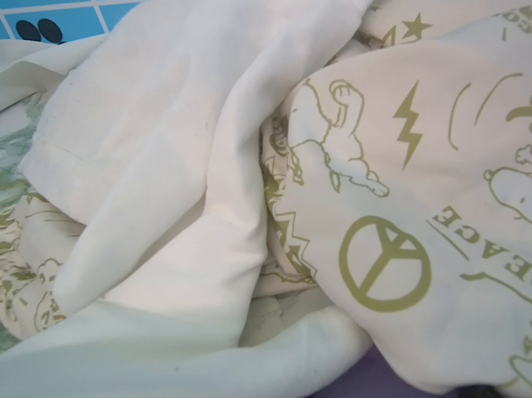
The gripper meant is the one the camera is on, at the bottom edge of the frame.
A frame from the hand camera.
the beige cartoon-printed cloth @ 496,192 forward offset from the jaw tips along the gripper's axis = 2.1 in
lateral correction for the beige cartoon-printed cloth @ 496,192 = right: 3.1 in
